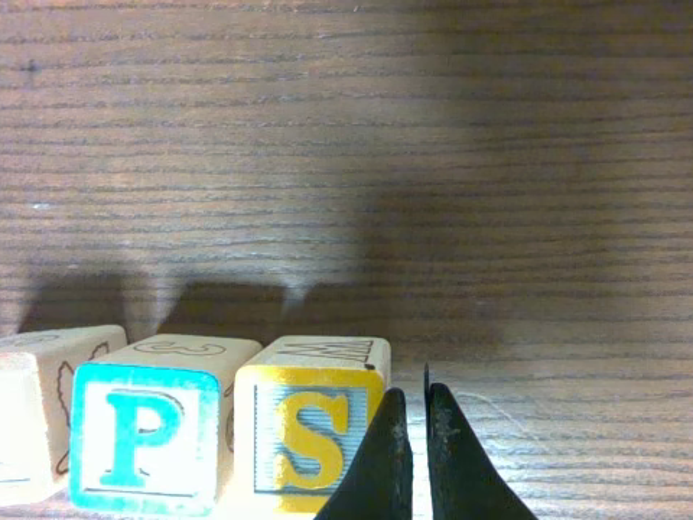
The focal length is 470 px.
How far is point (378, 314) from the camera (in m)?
0.121
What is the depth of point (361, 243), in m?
0.121
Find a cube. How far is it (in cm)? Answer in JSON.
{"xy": [153, 390], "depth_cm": 9.2}
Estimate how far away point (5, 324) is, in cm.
12.2
